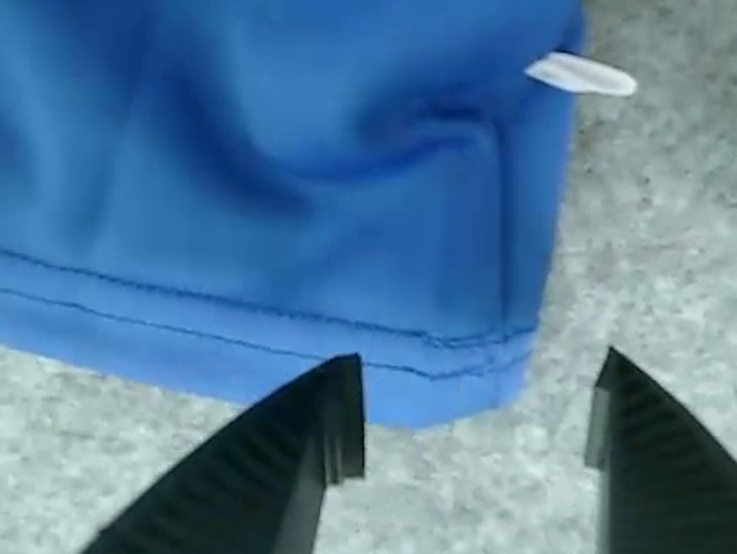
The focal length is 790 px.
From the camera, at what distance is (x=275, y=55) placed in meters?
0.126

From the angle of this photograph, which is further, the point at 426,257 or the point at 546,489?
the point at 546,489

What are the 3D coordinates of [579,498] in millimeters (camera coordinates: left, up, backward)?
(-43, -45, -163)

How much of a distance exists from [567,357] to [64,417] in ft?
0.326

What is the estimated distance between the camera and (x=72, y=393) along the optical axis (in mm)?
160

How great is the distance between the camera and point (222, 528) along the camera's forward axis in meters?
0.093

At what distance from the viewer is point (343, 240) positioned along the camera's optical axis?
5.47 inches

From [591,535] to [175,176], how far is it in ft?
0.364

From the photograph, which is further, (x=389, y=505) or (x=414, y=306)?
(x=389, y=505)

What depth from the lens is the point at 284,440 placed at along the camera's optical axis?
0.358 ft

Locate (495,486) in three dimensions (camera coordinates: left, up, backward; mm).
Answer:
(-26, -43, -163)

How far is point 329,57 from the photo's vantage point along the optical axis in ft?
0.409

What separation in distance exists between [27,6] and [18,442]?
0.284 feet

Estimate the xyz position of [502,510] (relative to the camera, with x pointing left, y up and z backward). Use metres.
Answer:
(-0.028, -0.048, -0.166)

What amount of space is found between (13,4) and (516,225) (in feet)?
0.293

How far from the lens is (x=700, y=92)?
0.128m

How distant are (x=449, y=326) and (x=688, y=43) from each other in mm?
62

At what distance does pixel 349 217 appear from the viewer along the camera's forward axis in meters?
0.137

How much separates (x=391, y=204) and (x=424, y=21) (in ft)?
0.101

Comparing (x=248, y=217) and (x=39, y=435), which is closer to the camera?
(x=248, y=217)

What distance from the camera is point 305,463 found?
107mm
